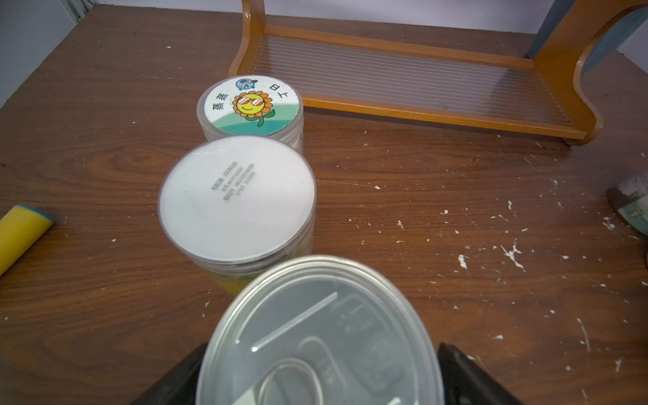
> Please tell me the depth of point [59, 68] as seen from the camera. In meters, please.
0.316 m
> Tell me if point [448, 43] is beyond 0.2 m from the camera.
yes
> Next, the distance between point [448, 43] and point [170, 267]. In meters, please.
0.599 m
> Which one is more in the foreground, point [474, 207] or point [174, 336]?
point [174, 336]
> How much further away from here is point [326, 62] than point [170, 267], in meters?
0.155 m
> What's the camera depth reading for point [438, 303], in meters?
0.201 m
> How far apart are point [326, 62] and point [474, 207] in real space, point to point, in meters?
0.287 m
